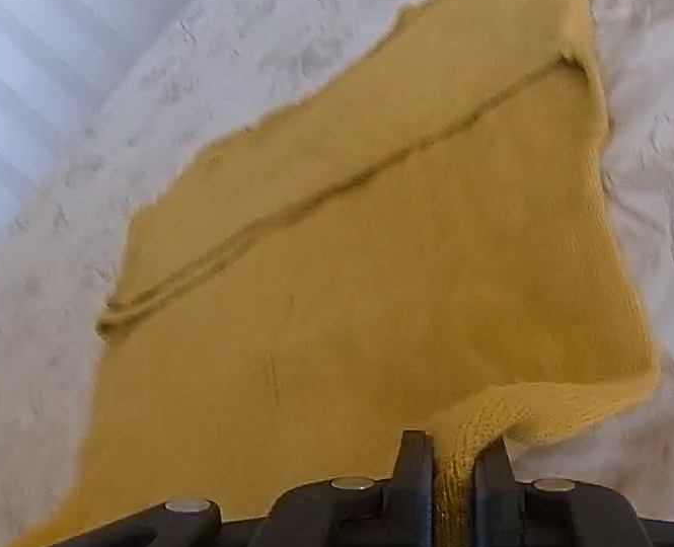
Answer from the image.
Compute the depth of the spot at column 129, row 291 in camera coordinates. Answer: 56.8 cm
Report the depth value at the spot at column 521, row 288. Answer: 26.8 cm
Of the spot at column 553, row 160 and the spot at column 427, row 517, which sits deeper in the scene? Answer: the spot at column 553, row 160
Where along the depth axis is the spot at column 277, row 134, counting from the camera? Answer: 55.1 cm
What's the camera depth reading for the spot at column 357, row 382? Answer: 30.9 cm
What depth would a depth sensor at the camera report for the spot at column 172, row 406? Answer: 41.7 cm
